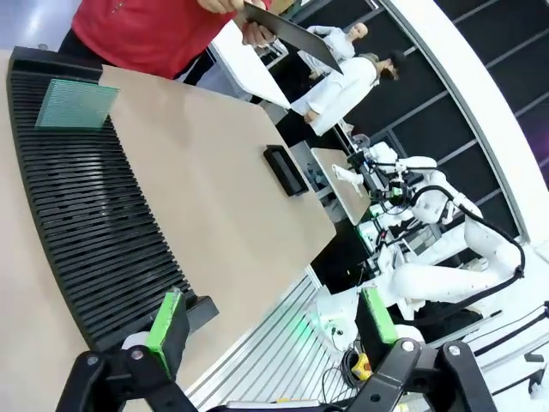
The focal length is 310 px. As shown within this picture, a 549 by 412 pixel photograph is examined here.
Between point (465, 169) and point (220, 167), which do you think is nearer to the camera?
point (220, 167)

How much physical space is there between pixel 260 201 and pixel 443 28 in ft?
15.805

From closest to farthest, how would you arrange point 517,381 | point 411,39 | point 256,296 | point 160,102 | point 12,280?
1. point 12,280
2. point 256,296
3. point 160,102
4. point 517,381
5. point 411,39

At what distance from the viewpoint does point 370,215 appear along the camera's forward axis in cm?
257.7

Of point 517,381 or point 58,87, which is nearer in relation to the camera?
point 58,87

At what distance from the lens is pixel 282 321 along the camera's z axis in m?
0.870

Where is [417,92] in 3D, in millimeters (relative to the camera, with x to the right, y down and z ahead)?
(2257, -1866, 4308)

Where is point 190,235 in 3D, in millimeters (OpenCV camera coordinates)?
(-143, 43, 519)

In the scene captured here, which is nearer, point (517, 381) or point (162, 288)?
point (162, 288)

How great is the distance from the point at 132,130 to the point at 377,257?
6.380 feet

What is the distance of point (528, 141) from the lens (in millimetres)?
3677

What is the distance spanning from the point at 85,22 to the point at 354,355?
4.393 feet

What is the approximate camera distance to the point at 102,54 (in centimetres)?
62.7

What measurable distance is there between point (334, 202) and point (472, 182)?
3436mm

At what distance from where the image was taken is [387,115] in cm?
457.8

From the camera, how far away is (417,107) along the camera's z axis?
14.309ft

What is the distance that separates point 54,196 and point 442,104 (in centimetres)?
512.0

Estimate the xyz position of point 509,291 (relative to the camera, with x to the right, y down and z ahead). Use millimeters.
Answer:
(3279, 1126, 3358)

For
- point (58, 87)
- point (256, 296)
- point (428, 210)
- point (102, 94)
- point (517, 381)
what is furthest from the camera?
point (517, 381)

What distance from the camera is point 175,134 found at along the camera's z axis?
0.628 meters

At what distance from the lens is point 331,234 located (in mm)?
1116

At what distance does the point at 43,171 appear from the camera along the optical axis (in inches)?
12.14

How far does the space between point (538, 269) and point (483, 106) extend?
8.364 ft
